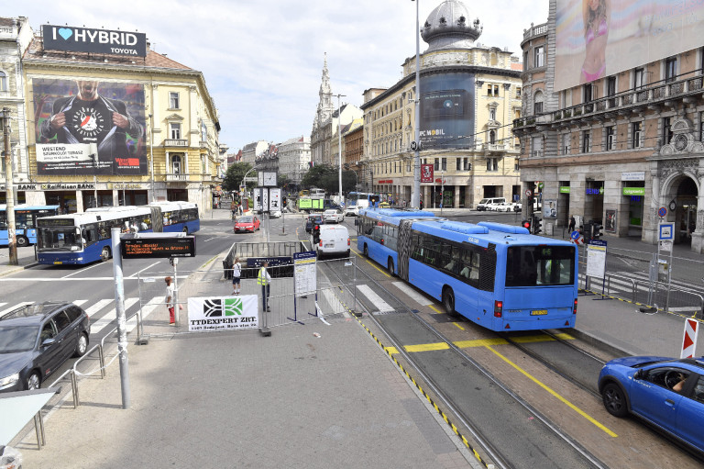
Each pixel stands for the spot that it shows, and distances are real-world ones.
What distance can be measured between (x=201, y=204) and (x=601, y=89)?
47749 mm

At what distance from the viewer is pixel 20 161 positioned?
175 feet

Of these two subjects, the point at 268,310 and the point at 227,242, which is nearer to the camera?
the point at 268,310

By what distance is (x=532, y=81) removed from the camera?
43.8 meters

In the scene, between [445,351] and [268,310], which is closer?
[445,351]

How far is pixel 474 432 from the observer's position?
26.1ft

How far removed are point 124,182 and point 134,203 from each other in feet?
11.2

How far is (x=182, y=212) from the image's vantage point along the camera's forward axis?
132 ft

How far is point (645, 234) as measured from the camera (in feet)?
105

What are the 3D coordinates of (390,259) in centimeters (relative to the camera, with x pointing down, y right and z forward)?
(112, 176, 2158)

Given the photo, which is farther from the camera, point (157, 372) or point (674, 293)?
point (674, 293)

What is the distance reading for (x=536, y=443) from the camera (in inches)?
299

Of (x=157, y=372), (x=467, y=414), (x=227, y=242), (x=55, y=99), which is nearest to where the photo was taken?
(x=467, y=414)

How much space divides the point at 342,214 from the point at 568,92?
2630cm

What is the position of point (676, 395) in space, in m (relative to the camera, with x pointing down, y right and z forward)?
(2.42, 4.90, 7.21)

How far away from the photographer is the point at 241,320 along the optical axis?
12812 mm

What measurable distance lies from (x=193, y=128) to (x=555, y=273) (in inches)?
2137

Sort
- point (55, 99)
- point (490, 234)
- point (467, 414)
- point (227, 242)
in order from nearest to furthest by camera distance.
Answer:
point (467, 414), point (490, 234), point (227, 242), point (55, 99)

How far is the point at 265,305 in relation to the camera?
12.7m

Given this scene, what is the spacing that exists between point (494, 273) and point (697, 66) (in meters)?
24.6

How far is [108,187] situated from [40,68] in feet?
47.1

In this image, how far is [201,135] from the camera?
61500 mm

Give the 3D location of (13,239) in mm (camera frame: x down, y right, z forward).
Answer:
(237, -17517, 24672)
